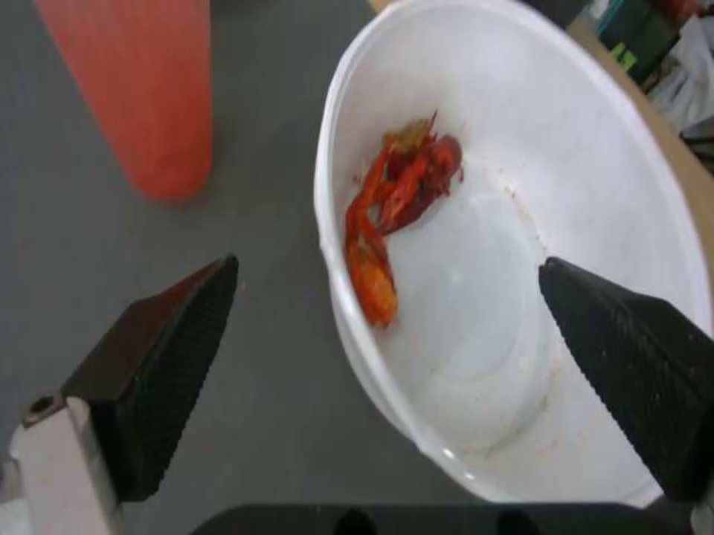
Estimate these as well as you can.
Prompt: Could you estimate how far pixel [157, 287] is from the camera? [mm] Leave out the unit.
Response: 219

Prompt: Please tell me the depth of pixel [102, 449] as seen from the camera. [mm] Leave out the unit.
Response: 69

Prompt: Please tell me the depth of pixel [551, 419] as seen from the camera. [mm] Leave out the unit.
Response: 241

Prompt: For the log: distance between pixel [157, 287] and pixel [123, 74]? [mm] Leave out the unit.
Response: 97

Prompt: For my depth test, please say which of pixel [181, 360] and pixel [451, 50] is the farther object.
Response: pixel [451, 50]

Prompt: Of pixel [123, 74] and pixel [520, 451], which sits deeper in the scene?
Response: pixel [520, 451]

